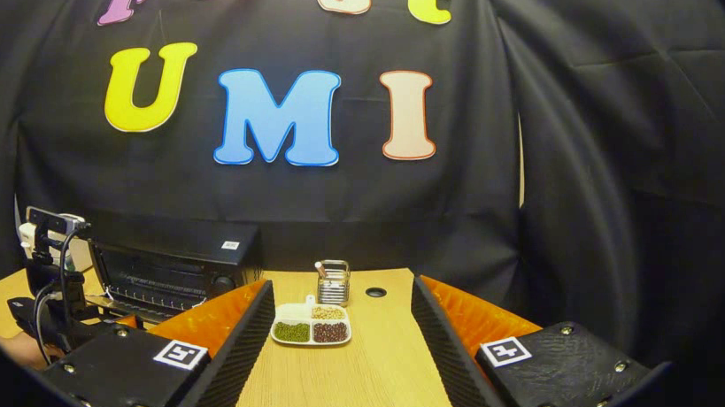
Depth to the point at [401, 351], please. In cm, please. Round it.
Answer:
46
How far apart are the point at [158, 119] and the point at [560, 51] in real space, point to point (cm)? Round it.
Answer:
124
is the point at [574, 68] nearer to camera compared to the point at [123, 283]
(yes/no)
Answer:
no
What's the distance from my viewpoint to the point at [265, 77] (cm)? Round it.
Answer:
67
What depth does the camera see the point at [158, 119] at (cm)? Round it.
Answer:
62
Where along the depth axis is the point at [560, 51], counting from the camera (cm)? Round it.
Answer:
59
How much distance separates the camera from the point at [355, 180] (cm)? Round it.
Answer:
76
